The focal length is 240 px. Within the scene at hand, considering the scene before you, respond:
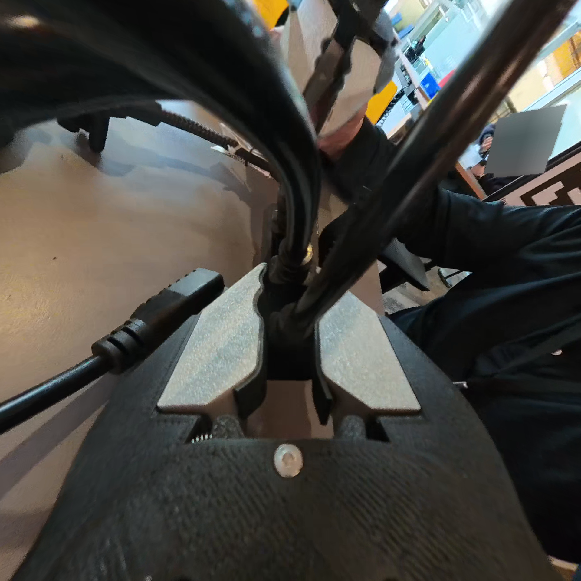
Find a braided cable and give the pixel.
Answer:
[195,129]

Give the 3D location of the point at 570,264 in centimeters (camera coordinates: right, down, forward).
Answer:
(34.5, -3.2, 30.1)

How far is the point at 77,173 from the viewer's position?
0.464ft

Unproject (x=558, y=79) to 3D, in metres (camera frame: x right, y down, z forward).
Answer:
(3.899, -3.063, 3.543)

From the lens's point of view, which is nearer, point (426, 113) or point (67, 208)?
point (426, 113)

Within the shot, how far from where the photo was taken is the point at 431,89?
2507mm

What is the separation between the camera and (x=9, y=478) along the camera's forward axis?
0.085m

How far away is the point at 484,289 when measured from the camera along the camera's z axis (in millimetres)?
363

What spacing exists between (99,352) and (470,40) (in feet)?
18.536

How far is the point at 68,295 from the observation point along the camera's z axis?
0.381ft

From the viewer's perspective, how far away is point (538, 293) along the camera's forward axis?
0.982 feet

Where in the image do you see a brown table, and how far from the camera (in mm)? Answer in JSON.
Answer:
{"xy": [94, 235], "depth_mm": 133}

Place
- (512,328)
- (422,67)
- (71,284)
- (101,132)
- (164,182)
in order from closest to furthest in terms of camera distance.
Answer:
1. (71,284)
2. (101,132)
3. (164,182)
4. (512,328)
5. (422,67)

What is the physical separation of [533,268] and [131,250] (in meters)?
0.457

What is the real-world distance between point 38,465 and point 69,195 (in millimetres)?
128

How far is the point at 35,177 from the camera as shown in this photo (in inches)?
5.04

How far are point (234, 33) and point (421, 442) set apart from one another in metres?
0.084

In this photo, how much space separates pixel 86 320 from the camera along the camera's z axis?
0.382ft

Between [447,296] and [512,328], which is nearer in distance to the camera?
[512,328]
